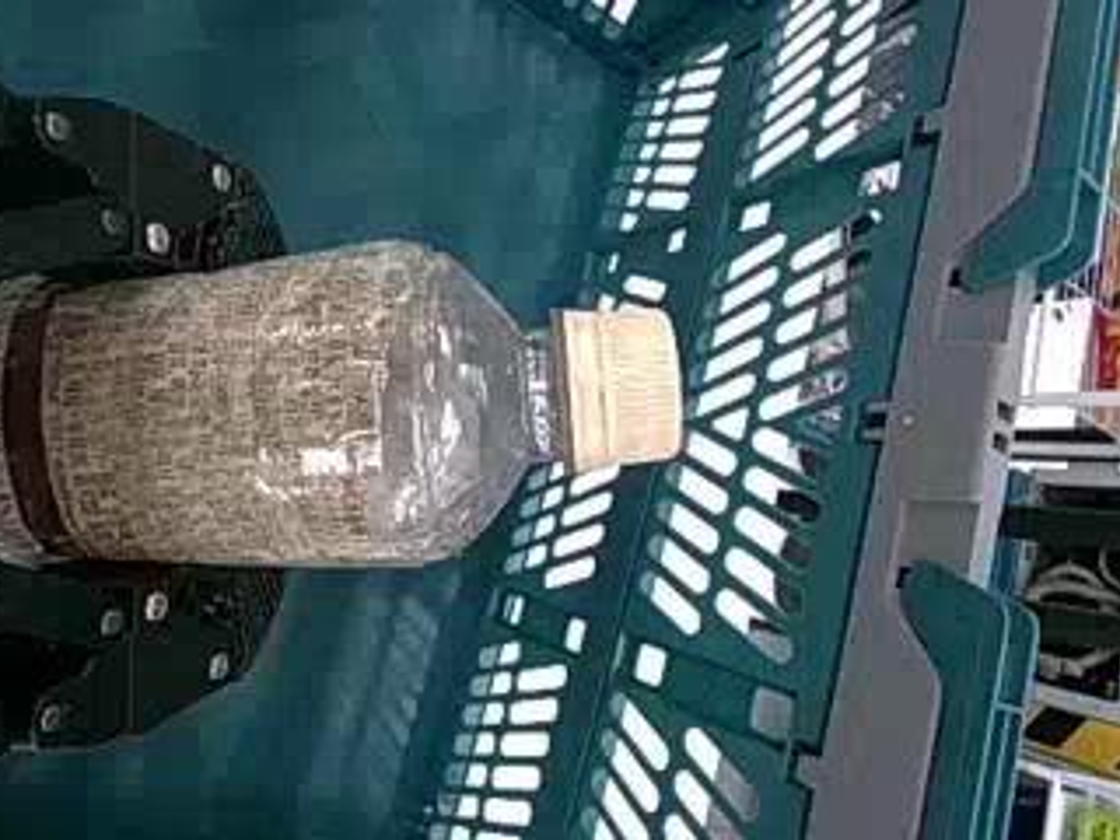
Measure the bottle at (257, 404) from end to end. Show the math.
Physical span: about 13.0 cm
Opposite edges: (5, 404), (680, 404)
Span in the image = 680 - 5 = 675 px
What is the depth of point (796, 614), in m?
0.216
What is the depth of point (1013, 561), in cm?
182.2
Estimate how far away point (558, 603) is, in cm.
31.4
